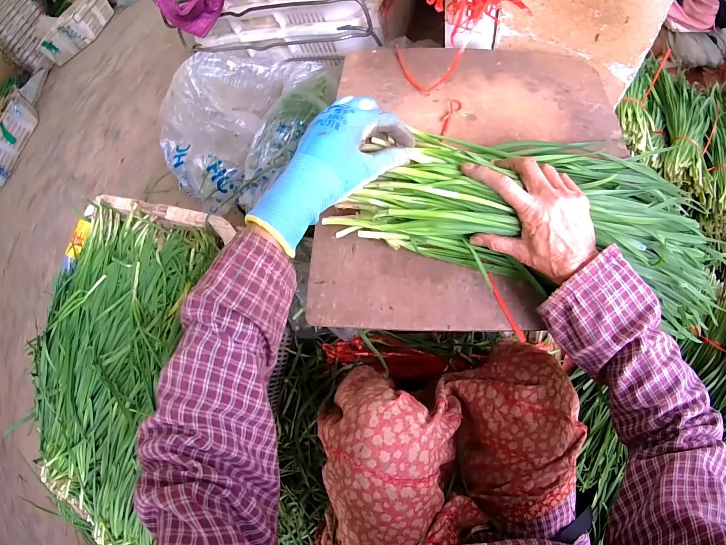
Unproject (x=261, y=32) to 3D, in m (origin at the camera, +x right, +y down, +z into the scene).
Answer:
(-0.226, -0.494, 0.587)

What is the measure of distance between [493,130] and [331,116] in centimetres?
24.8

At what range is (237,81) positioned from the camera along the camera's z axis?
656mm

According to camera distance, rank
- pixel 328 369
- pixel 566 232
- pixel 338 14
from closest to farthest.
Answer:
pixel 566 232 → pixel 338 14 → pixel 328 369

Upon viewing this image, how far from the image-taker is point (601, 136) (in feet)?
1.239

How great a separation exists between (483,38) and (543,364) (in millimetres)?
530

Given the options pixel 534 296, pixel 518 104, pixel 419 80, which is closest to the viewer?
pixel 534 296

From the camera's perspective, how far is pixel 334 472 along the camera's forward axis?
0.332 m

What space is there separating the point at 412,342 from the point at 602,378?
0.414 meters

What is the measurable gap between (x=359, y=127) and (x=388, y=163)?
0.152ft

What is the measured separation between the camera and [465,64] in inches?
17.74

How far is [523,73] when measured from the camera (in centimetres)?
42.9

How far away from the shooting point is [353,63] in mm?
487

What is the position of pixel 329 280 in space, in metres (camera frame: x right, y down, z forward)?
(-0.038, 0.009, 0.402)

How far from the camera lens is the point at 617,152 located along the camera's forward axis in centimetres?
37.0

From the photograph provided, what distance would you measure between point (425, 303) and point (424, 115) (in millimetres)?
252

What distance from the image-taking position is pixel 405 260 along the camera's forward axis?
1.278ft

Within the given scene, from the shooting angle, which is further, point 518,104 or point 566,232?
point 518,104

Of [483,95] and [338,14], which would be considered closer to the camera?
[483,95]

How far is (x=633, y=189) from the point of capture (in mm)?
324

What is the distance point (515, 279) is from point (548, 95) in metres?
0.290

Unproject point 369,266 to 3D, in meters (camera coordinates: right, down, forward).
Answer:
(0.007, -0.007, 0.394)

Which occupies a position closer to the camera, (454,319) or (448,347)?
(454,319)
